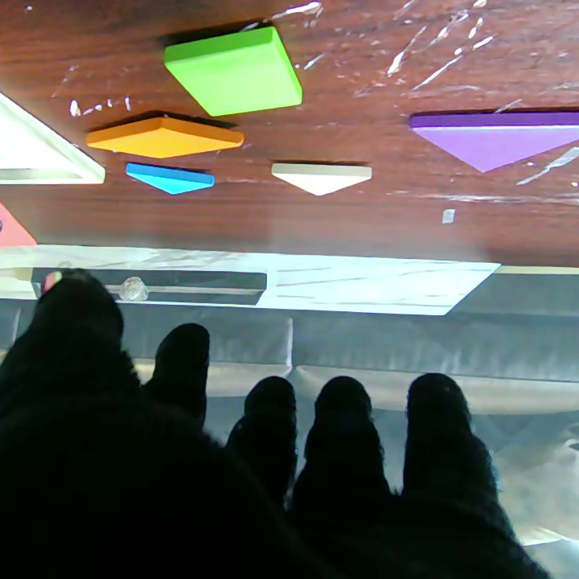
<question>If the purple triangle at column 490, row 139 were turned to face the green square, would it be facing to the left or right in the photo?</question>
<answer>left</answer>
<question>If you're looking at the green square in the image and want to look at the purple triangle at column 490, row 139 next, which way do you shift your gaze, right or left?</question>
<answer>right</answer>
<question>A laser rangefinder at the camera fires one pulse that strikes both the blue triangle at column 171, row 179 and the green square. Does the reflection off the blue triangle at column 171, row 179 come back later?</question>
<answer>yes</answer>
